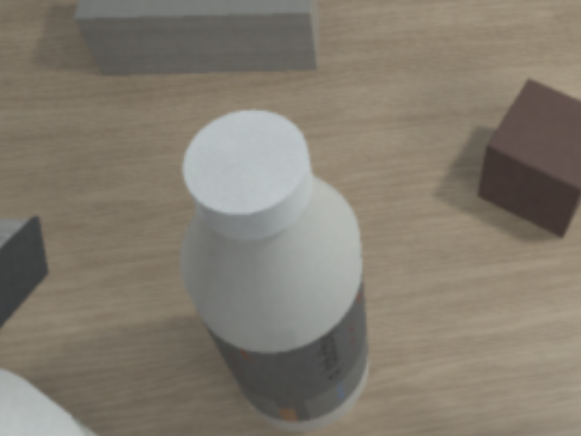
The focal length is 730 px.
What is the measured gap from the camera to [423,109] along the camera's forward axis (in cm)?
36.9

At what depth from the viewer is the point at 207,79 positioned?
1.293 ft

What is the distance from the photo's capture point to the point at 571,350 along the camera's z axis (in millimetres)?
302

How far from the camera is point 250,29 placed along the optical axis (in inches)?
14.33

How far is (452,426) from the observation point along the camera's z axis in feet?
0.969

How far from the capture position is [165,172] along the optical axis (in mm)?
368

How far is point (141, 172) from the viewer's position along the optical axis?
37.0 cm

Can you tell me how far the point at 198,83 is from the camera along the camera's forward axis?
0.393 meters

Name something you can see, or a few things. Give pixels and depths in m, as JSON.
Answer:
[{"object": "bottle", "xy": [276, 270], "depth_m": 0.197}, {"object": "cube", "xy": [545, 157], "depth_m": 0.297}]
